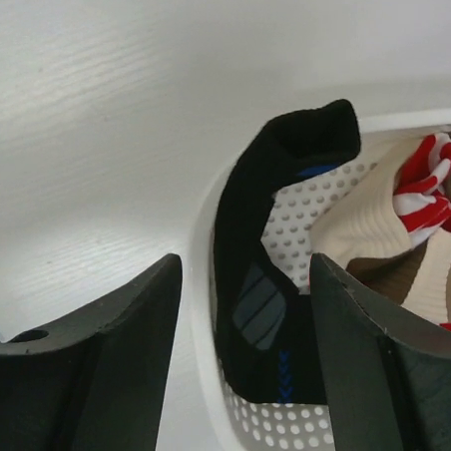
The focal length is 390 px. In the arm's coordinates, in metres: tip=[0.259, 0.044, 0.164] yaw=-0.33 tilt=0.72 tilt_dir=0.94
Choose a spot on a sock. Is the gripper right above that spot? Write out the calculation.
Sock: pixel (266, 338)
Where the gripper would land: (213, 226)
Offset right in the picture ≈ 0.040 m
Offset up in the picture ≈ -0.088 m
Picture right, in the arm's axes = (cos(yaw), sin(yaw)) = (cos(-0.33), sin(-0.33)) = (0.946, -0.324)
Picture up, in the arm's axes = (-sin(yaw), cos(yaw)) = (0.324, 0.946)
Move = offset right × picture right + offset up × picture up = 0.040 × (0.946, -0.324) + (-0.088) × (0.324, 0.946) = (0.009, -0.096) m
New position = tip + move = (0.259, 0.044) + (0.009, -0.096) = (0.268, -0.052) m
Distance to move = √(0.009² + (-0.096)²) = 0.096 m
Lined up (within 0.02 m)? 0.096 ≥ 0.02, so no
